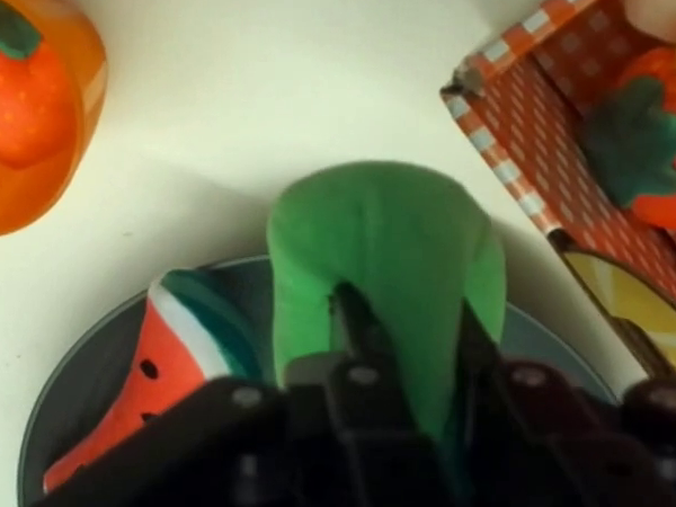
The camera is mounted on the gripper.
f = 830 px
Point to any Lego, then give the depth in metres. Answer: This photo doesn't show any Lego.
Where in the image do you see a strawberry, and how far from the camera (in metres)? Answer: [14, 108], 0.25 meters
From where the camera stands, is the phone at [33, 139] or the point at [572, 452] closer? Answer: I'd need a view that shows the phone, and this one doesn't.
